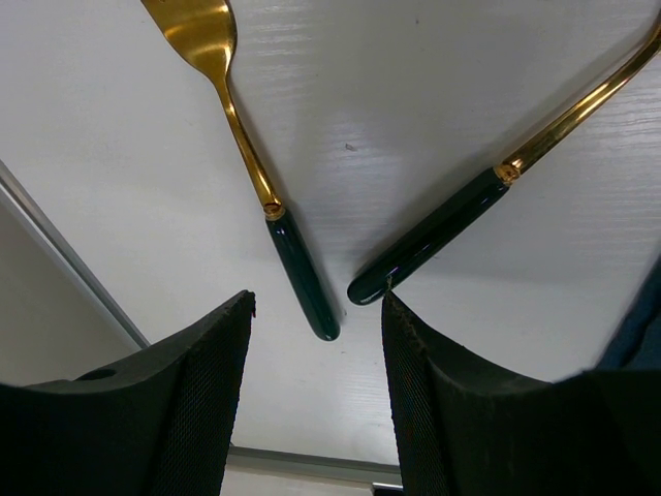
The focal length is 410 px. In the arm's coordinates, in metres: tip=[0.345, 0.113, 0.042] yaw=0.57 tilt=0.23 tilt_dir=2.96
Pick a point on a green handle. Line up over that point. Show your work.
Green handle: at (294, 255)
Where the gripper would land: (329, 243)
Error right in the picture ≈ -0.013 m
Error up in the picture ≈ -0.001 m
Picture right, in the arm's axes = (cos(yaw), sin(yaw)) = (cos(0.57), sin(0.57)) = (0.842, 0.540)
Picture up, in the arm's axes = (-sin(yaw), cos(yaw)) = (-0.540, 0.842)
Move = error right × picture right + error up × picture up = -0.013 × (0.842, 0.540) + (-0.001) × (-0.540, 0.842) = (-0.010, -0.008) m
Goal = tip + move = (0.345, 0.113) + (-0.010, -0.008) = (0.335, 0.105) m
Length of the move = √((-0.010)² + (-0.008)²) = 0.013 m
Lined up to begin with (within 0.02 m)? 0.013 < 0.02, so yes
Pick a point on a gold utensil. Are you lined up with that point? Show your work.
Gold utensil: at (198, 28)
Where the gripper would land: (329, 243)
Error right in the picture ≈ -0.038 m
Error up in the picture ≈ 0.082 m
Picture right, in the arm's axes = (cos(yaw), sin(yaw)) = (cos(0.57), sin(0.57)) = (0.842, 0.540)
Picture up, in the arm's axes = (-sin(yaw), cos(yaw)) = (-0.540, 0.842)
Move = error right × picture right + error up × picture up = -0.038 × (0.842, 0.540) + 0.082 × (-0.540, 0.842) = (-0.076, 0.049) m
Goal = tip + move = (0.345, 0.113) + (-0.076, 0.049) = (0.269, 0.162) m
Length of the move = √((-0.076)² + 0.049²) = 0.090 m
Lined up (within 0.02 m)? 0.090 ≥ 0.02, so no
